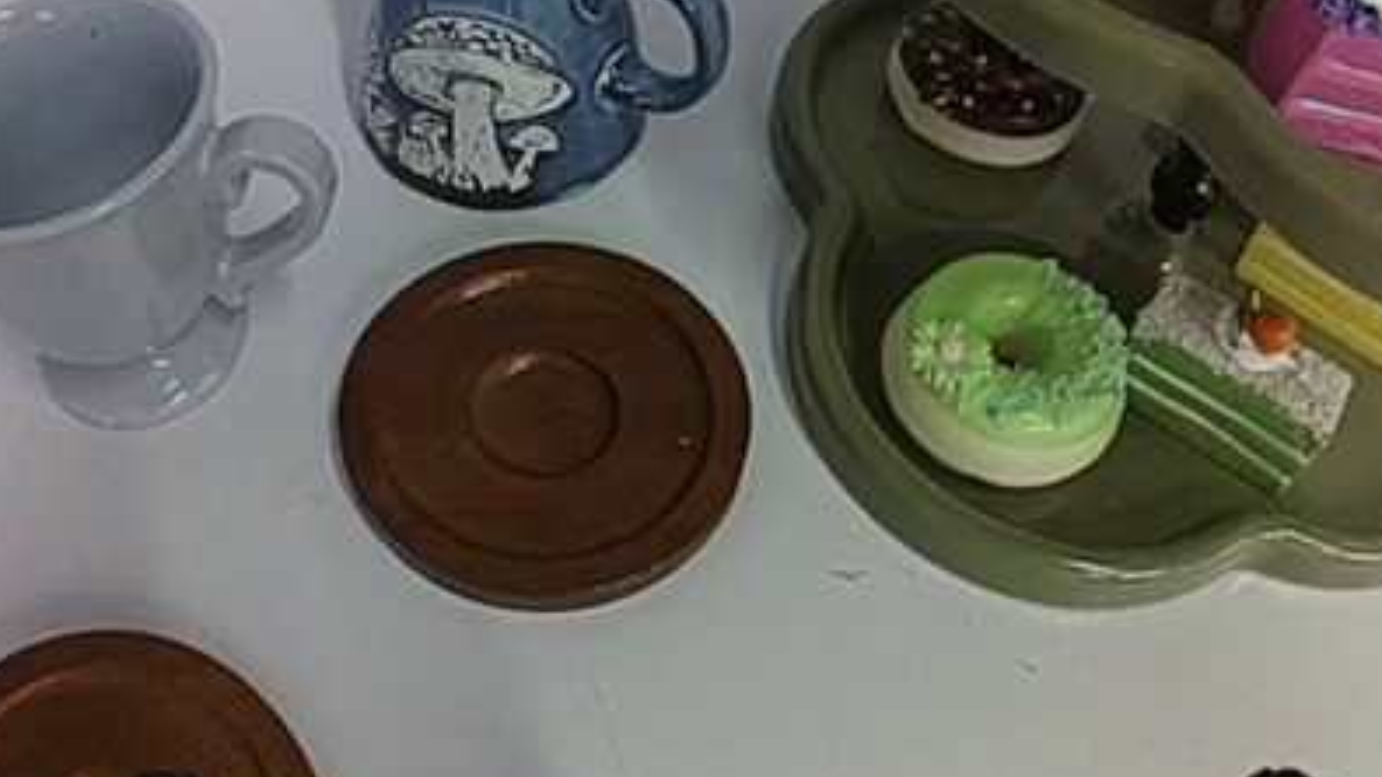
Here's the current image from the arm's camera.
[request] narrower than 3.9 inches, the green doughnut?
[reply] yep
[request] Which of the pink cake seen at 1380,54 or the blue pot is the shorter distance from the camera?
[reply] The pink cake is the nearer one.
